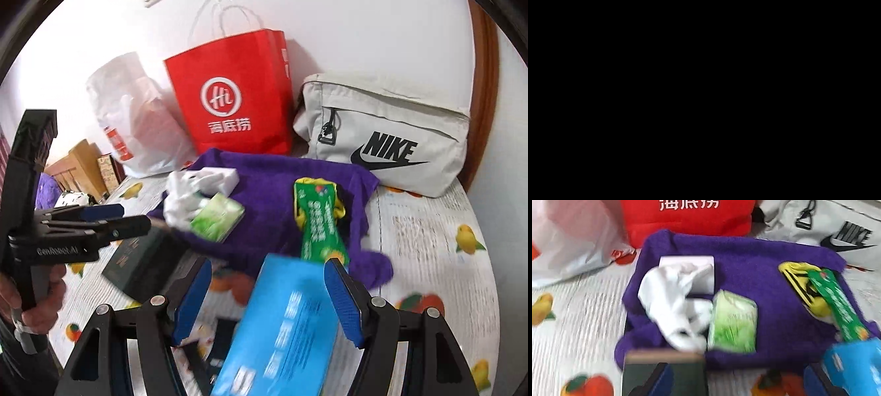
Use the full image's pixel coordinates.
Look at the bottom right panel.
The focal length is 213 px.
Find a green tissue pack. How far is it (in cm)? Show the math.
Pixel: (732, 326)
Endpoints: (711, 319), (756, 326)
Apparent span = √((756 - 711)² + (326 - 319)²) = 46 px
Real span ≈ 5.5 cm
Distance = focal length × real span / apparent span = 213 × 5.5 / 46 = 25.5 cm
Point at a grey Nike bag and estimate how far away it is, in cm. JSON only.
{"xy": [833, 215], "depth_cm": 33.3}
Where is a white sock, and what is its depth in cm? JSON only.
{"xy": [673, 294], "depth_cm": 23.1}
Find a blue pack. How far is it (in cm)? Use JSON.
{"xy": [867, 382], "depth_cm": 19.9}
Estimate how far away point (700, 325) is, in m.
0.242
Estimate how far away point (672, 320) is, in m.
0.212
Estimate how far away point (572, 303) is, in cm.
25.9
